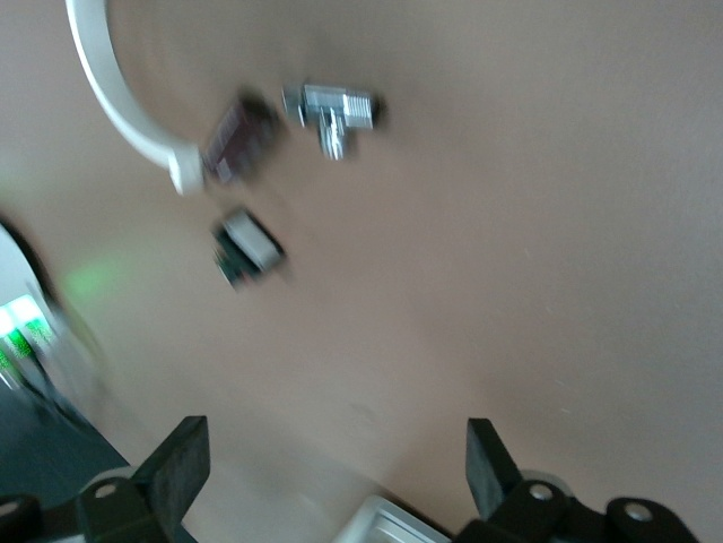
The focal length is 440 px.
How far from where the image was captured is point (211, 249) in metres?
0.39

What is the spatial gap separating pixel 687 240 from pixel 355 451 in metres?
0.34

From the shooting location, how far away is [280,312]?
389mm

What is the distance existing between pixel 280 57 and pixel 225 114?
6.4 cm

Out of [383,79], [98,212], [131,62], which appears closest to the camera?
[383,79]

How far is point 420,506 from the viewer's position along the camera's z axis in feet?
1.43

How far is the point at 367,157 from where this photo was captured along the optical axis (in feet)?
0.95

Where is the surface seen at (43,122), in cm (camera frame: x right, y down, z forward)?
(-29.7, -14.2, 40.1)

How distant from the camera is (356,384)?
392mm

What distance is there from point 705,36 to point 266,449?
1.674ft

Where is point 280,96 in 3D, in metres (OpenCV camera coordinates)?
(-0.057, -0.120, 0.293)

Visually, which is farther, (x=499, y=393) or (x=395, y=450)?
(x=395, y=450)

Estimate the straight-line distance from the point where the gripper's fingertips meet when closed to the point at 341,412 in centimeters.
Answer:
26.3

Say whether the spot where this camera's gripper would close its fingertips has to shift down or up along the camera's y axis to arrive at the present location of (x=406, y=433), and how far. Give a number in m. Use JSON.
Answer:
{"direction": "down", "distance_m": 0.080}

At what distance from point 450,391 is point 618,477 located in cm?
13.7

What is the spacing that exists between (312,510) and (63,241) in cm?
42.0

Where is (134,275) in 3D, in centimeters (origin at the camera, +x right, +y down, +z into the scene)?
(-23.9, -0.1, 45.2)

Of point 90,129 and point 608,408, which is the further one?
point 90,129

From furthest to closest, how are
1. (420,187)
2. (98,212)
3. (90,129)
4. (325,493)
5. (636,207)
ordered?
1. (325,493)
2. (98,212)
3. (90,129)
4. (420,187)
5. (636,207)

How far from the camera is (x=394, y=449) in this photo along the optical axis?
16.26 inches

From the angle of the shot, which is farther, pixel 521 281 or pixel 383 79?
pixel 521 281

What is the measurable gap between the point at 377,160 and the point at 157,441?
536 mm

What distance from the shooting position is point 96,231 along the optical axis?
0.44 m

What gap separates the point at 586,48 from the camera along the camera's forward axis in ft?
0.70

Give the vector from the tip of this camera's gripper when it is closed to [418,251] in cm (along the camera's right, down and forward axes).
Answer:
(4.8, -7.9, 14.1)

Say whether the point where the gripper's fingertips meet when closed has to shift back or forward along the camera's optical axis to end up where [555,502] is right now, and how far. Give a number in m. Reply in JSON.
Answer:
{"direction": "back", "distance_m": 0.064}

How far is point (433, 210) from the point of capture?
28.7cm
